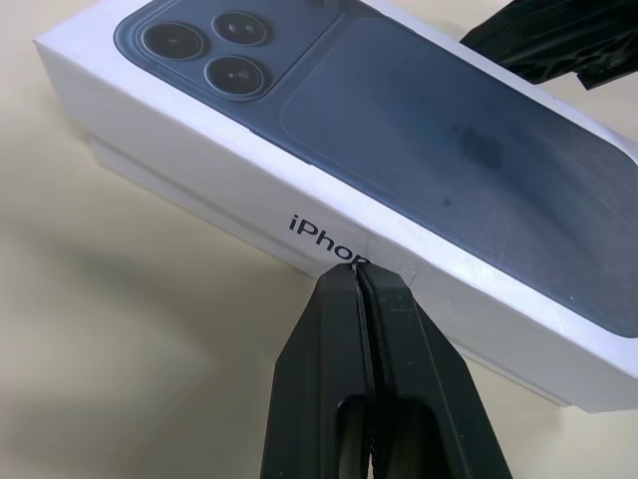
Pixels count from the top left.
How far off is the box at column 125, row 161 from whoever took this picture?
11.2 cm

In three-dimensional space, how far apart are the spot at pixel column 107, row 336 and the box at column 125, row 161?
5.0 cm

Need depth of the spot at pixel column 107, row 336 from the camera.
9.6 cm

